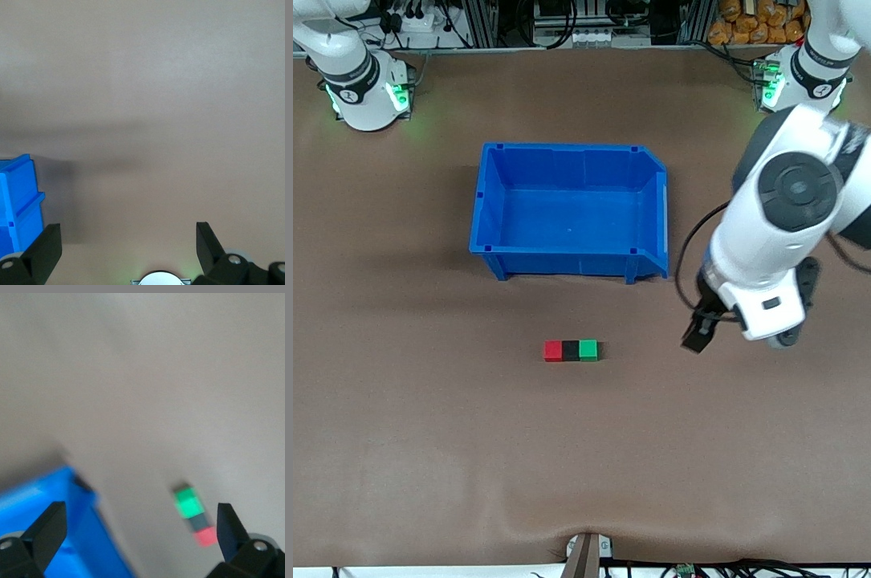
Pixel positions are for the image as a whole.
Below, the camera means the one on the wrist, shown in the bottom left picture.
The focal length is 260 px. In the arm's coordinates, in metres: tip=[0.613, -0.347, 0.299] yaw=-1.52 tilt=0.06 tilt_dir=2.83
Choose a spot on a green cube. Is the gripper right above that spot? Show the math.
Green cube: at (189, 503)
Going straight down, the gripper lands at: (156, 432)
Error right in the picture ≈ 0.061 m
Error up in the picture ≈ -0.141 m
Picture right, in the arm's axes = (cos(yaw), sin(yaw)) = (cos(-1.52), sin(-1.52)) = (0.051, -0.999)
Picture up, in the arm's axes = (-sin(yaw), cos(yaw)) = (0.999, 0.051)
Move = error right * picture right + error up * picture up = 0.061 * (0.051, -0.999) + (-0.141) * (0.999, 0.051) = (-0.138, -0.068) m
New position = tip + move = (0.613, -0.347) + (-0.138, -0.068) = (0.475, -0.415) m
Distance to move = sqrt((-0.138)^2 + (-0.068)^2) = 0.154 m
Lined up (within 0.02 m)? 0.154 >= 0.02, so no
